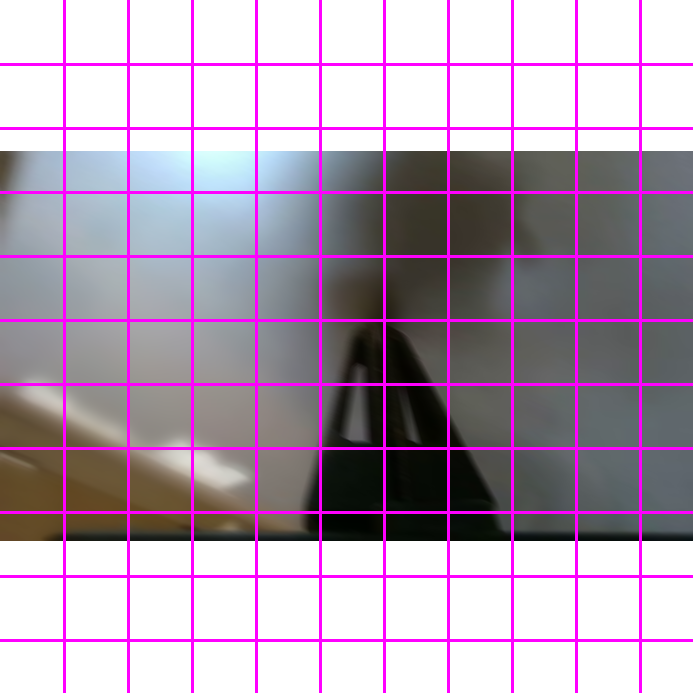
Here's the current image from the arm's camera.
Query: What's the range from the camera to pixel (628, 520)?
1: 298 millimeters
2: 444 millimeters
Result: 2: 444 millimeters
